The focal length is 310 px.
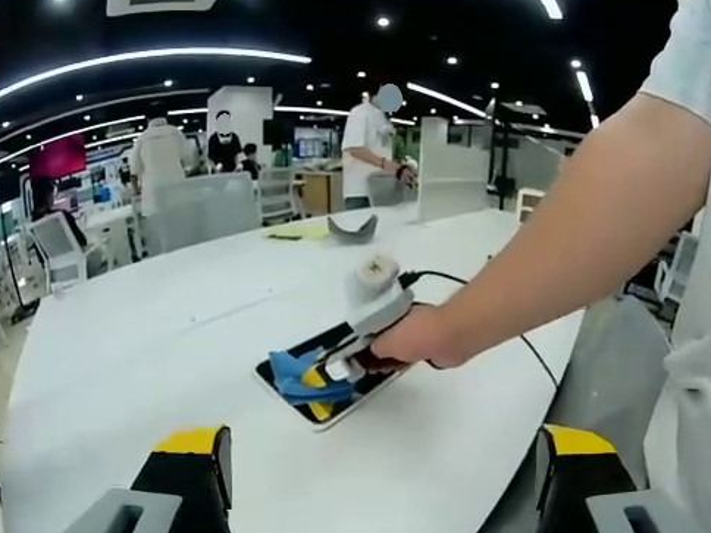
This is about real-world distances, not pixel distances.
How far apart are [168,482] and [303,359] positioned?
37.3 cm

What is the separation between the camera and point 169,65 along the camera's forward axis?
11.644 ft

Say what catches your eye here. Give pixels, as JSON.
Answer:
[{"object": "black cable", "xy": [434, 273]}, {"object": "mirror", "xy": [329, 367]}]

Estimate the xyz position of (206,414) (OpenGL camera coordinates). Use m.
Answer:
(-0.204, -0.193, -0.350)

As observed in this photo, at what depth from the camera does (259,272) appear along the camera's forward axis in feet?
2.685

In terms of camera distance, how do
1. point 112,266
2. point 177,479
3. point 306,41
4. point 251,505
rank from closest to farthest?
1. point 177,479
2. point 251,505
3. point 112,266
4. point 306,41

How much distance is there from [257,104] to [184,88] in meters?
1.564

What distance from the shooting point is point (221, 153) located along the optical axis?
12.393 ft

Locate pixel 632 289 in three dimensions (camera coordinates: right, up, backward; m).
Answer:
(2.737, -0.158, -2.184)

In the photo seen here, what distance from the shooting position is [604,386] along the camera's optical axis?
30.8 centimetres

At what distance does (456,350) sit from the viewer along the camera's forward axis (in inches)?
11.34

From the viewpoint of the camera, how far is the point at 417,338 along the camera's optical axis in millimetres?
301

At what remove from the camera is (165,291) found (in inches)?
27.86

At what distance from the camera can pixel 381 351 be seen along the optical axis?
0.323 meters

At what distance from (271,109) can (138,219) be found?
4235mm

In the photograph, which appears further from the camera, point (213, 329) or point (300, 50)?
point (300, 50)

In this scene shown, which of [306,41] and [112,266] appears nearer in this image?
[112,266]

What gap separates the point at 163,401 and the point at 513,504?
0.471 meters
